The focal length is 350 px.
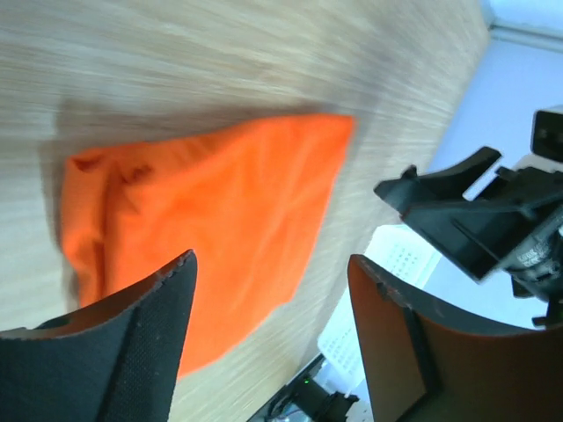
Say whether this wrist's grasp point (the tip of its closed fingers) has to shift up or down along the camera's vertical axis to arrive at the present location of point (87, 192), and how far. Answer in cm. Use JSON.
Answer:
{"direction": "up", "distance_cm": 2.7}

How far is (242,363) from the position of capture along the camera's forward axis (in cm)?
42.8

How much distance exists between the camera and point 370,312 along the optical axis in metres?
0.114

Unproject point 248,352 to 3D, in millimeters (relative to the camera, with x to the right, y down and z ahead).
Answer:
(-42, 172, 426)

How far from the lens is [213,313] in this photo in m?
0.262

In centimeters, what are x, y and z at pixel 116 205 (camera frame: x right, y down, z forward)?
(-7.5, -0.3, 15.5)

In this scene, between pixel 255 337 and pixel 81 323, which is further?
pixel 255 337

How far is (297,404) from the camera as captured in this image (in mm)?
687

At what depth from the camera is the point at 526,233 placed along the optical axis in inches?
9.73

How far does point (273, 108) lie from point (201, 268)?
121 mm

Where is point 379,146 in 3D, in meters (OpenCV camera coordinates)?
(0.125, -0.086, 0.445)

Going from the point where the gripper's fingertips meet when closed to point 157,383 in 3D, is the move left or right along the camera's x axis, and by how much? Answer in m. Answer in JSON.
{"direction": "left", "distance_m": 0.032}

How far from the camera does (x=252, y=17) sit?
19.2 cm

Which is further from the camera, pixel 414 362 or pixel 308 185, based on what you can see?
pixel 308 185

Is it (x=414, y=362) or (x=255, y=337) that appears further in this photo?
(x=255, y=337)

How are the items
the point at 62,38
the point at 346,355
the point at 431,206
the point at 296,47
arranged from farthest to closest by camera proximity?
the point at 346,355 > the point at 431,206 > the point at 296,47 > the point at 62,38

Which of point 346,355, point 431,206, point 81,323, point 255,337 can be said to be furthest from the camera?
point 346,355

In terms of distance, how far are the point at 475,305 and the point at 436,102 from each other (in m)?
0.479

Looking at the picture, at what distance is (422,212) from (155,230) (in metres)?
0.187

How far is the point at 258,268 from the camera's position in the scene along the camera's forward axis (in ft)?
0.932

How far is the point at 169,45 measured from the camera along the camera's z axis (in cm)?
16.2

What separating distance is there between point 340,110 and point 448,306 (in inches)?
10.43

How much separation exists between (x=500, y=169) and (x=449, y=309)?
29.5 centimetres

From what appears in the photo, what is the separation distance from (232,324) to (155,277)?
7.79 inches

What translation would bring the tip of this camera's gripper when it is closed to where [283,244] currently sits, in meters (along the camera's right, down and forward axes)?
(0.005, 0.010, 0.155)

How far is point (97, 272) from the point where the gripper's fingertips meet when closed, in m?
0.094

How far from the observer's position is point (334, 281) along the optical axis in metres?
0.581
